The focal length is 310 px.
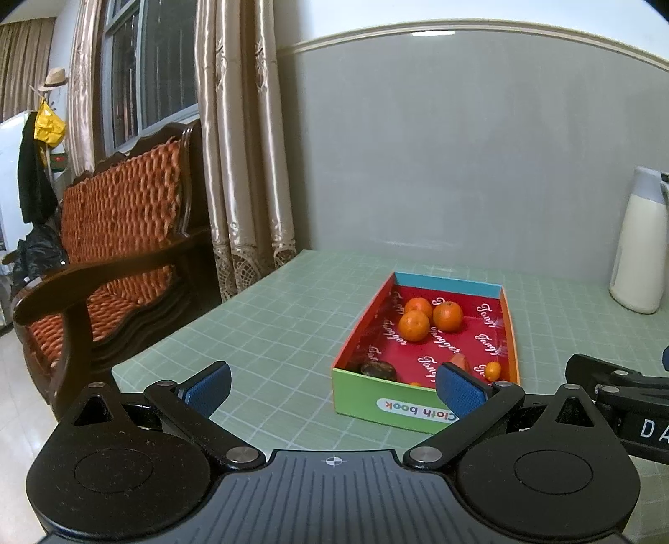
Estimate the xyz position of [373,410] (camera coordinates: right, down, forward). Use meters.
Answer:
(0.035, 0.109, 0.265)

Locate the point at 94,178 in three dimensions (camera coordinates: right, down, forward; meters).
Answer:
(-1.141, -0.520, 1.095)

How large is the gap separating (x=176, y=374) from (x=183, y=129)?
0.762m

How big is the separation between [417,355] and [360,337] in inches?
3.28

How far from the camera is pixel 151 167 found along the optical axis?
0.821 m

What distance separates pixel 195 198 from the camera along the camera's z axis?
77.5 centimetres

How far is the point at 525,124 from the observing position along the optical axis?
0.478 metres

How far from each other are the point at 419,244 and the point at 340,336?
37.1 centimetres

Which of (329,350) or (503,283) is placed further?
(503,283)

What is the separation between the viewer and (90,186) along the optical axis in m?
1.121

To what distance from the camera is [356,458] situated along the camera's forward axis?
60 mm

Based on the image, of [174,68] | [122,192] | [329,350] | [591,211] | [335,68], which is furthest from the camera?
[174,68]

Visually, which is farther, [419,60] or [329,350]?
[419,60]

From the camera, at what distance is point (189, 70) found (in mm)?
1032

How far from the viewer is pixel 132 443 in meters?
0.055

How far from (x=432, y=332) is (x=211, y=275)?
65.6 centimetres

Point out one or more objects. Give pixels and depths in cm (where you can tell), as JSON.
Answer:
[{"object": "grey-blue lid", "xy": [647, 184]}, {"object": "tiny orange fruit", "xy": [492, 370], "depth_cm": 29.8}, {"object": "dark round fruit", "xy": [379, 370]}, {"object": "shallow colourful cardboard box", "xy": [508, 335]}, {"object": "orange cushion", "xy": [113, 234], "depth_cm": 98.3}]

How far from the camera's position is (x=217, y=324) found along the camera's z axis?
45.2 cm
